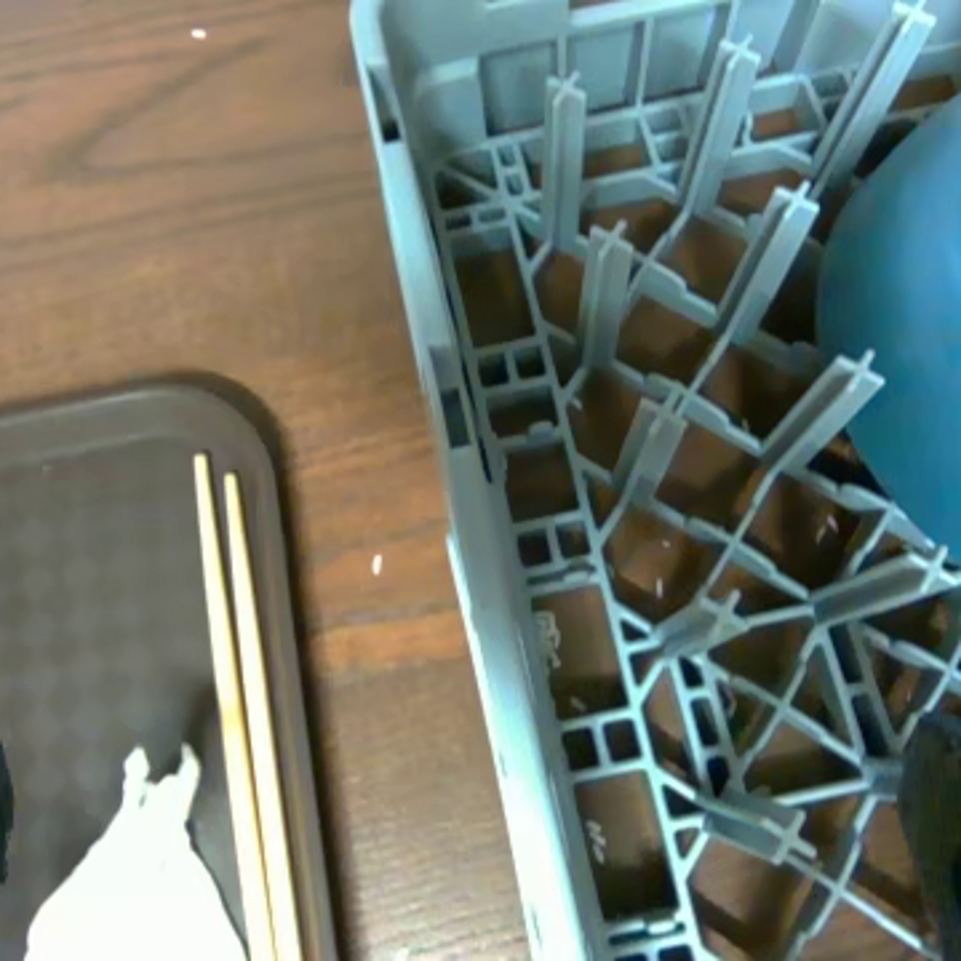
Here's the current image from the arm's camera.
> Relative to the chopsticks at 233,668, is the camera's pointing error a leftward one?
no
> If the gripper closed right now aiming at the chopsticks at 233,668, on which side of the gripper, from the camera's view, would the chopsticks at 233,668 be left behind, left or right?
left
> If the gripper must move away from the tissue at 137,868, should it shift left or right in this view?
right
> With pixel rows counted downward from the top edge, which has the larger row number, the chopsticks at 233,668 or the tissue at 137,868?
the tissue
